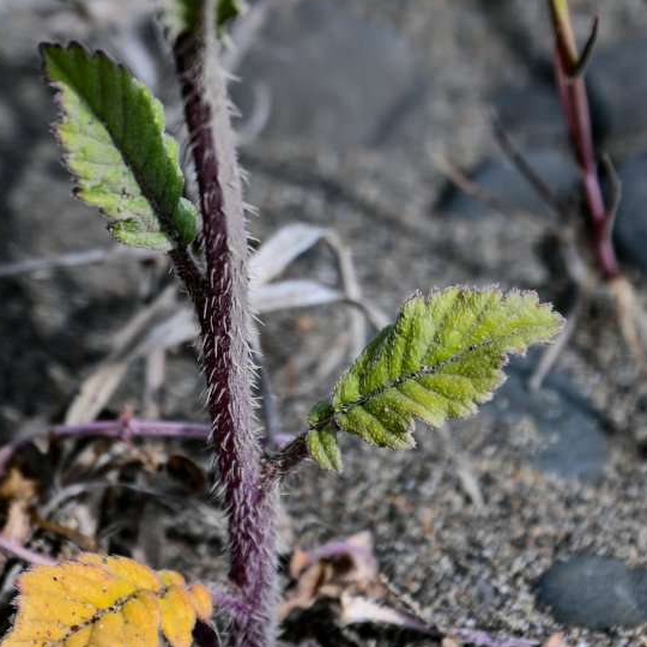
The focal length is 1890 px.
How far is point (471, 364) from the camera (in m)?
0.264
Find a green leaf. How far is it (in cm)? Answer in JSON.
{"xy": [429, 366], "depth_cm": 26.6}
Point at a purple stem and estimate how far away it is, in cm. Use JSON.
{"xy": [97, 429], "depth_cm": 32.0}
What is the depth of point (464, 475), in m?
0.331
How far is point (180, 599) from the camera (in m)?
0.274
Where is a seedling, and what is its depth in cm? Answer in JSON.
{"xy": [569, 84], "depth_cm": 32.6}
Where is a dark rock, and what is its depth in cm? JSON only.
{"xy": [332, 77], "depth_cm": 43.7}
